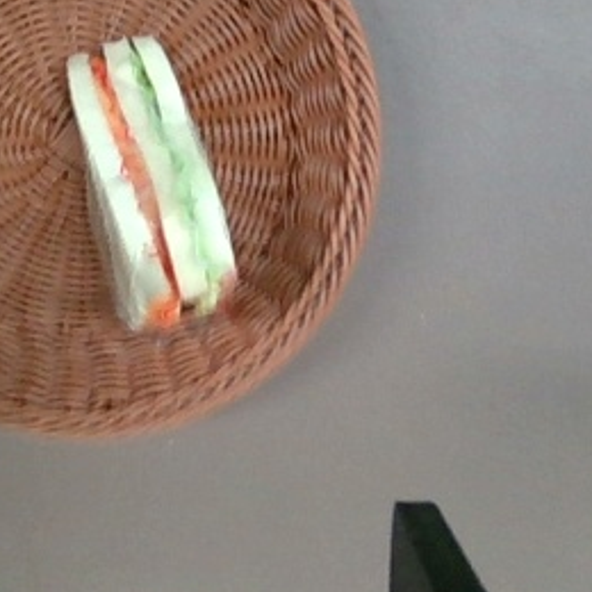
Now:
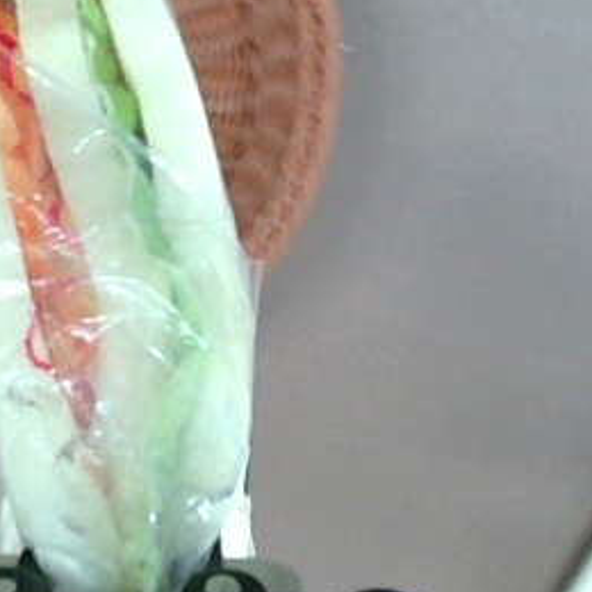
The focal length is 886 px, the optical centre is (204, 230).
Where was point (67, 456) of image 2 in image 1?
moved
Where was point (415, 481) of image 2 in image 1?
[551, 435]
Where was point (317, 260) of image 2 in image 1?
[394, 246]
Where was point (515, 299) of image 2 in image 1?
[588, 227]
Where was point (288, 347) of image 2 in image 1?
[391, 338]
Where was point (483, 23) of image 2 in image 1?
out of view
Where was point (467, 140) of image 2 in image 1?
[497, 92]
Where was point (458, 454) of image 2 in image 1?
[584, 394]
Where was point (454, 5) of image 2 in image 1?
out of view
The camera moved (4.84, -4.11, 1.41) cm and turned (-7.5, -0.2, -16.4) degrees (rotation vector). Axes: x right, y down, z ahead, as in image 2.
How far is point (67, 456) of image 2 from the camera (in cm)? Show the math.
Same point in image 1: it moved, so can't triangulate
Estimated depth ≈ 13.1 cm
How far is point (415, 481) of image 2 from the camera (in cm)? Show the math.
Same point in image 1: (551, 435)
Lens distortion: small
Without the rotation = (551, 435) rotated by (7.5, 0.2, 16.4) degrees = (491, 404)
Disparity in y = 404 - 481 = -77 px
Pixels from centre = 404 - 230 = 174 px
Depth = (focal length × move down - pixels from centre × move ahead) / disparity = (886 × (-4.11) - 174 × 1.41) / (-77) = (-3641.46 - 245.34) / (-77) = -3886.8 / (-77) = 50.5 cm
